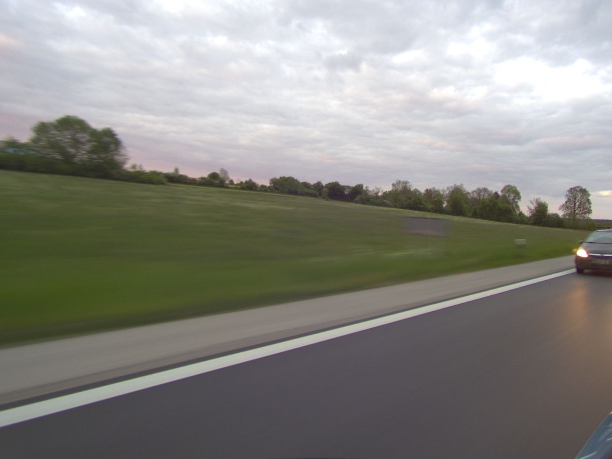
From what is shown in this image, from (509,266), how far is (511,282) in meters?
4.69

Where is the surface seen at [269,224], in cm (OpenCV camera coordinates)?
(-293, -40, 3113)

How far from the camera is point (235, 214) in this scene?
35.8 m

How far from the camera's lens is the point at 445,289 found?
8.89 metres

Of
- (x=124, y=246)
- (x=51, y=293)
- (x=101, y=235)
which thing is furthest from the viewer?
(x=101, y=235)

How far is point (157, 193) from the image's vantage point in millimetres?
59688

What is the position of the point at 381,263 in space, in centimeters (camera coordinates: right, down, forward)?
(239, 104, 1190)

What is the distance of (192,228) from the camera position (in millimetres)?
24227

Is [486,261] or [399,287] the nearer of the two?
[399,287]

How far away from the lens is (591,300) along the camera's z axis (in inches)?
297

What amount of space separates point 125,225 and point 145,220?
315 centimetres

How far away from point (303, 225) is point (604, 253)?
22932 millimetres

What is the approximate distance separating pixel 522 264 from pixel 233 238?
1471 cm

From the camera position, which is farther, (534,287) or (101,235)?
(101,235)

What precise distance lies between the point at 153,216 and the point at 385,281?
79.5 ft

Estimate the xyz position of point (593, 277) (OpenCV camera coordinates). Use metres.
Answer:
(8.49, 1.37, 10.98)

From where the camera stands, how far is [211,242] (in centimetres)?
1899

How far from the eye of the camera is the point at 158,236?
1985cm

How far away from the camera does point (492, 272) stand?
12.0 m

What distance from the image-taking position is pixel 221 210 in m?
39.9

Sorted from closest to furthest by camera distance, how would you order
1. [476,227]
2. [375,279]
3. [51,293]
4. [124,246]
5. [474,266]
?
[51,293]
[375,279]
[474,266]
[124,246]
[476,227]

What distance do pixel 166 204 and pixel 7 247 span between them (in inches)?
1156

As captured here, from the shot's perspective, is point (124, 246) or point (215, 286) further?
point (124, 246)
